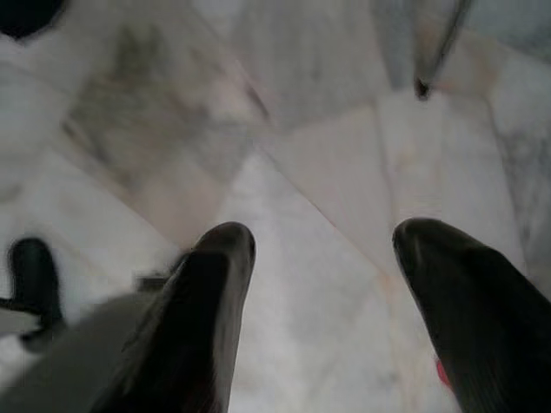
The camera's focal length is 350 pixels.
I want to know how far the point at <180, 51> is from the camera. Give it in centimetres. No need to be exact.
I'd estimate 62 centimetres.

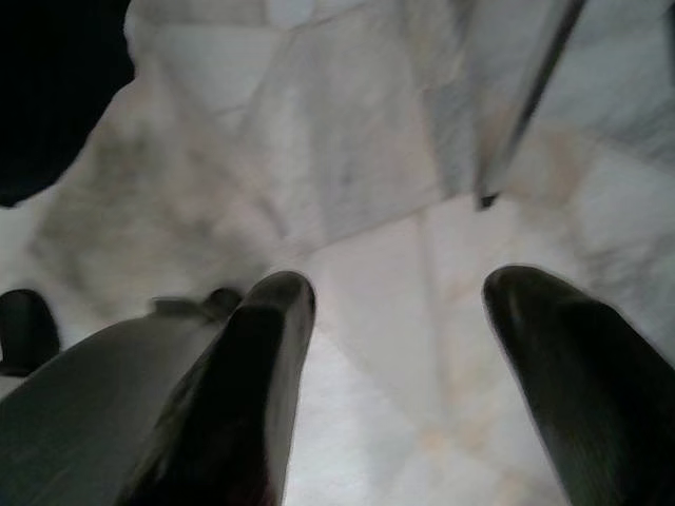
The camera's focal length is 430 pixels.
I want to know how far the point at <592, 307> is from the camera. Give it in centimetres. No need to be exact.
I'd estimate 7 centimetres.

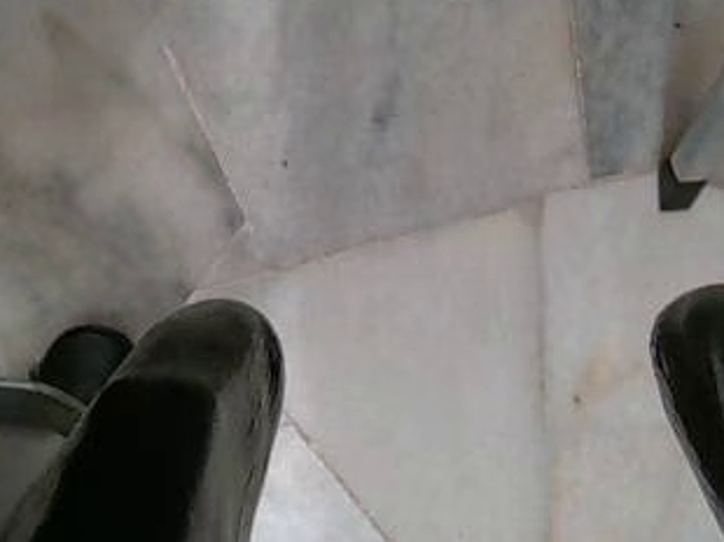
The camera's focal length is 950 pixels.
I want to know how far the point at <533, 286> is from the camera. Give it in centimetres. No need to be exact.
I'd estimate 65 centimetres.

